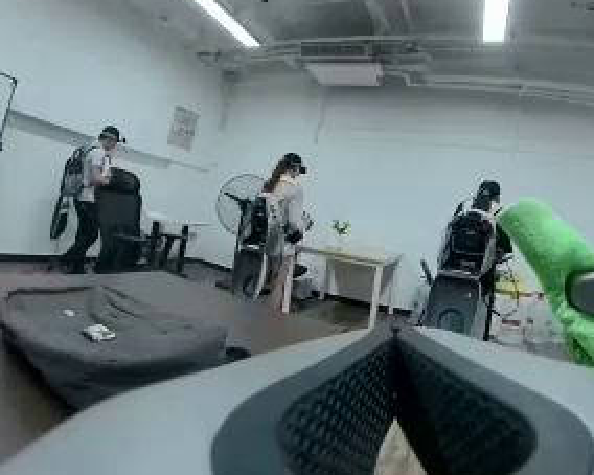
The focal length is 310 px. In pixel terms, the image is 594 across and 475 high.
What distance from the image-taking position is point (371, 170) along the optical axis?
3753 mm

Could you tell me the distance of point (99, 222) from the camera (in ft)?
7.10

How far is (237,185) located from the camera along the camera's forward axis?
3904 mm

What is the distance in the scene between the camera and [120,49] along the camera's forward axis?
3.21 meters

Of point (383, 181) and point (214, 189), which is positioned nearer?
point (383, 181)

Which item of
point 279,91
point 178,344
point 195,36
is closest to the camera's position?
point 178,344

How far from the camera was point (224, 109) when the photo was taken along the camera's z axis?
480.3 centimetres

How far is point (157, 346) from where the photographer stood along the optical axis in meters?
0.54

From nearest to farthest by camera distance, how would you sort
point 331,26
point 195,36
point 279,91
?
point 331,26, point 195,36, point 279,91

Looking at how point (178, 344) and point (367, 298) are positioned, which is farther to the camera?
point (367, 298)

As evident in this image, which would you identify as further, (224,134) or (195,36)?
(224,134)

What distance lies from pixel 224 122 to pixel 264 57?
1348 millimetres

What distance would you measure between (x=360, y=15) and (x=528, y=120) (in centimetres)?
234.6

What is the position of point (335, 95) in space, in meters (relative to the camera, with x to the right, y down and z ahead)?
(0.465, -1.929, 4.005)

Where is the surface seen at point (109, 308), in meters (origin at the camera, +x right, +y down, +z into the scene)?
(-0.405, 0.159, 0.682)

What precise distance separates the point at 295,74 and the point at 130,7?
235.2cm

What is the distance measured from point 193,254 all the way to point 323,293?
6.840 feet

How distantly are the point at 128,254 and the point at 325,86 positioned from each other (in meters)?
3.28

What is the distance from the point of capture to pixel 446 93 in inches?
128.97

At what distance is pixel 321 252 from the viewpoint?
3.08m

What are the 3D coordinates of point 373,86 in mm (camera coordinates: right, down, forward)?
(941, -1980, 3753)

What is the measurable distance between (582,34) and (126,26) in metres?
5.28

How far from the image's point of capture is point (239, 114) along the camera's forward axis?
4.67 meters
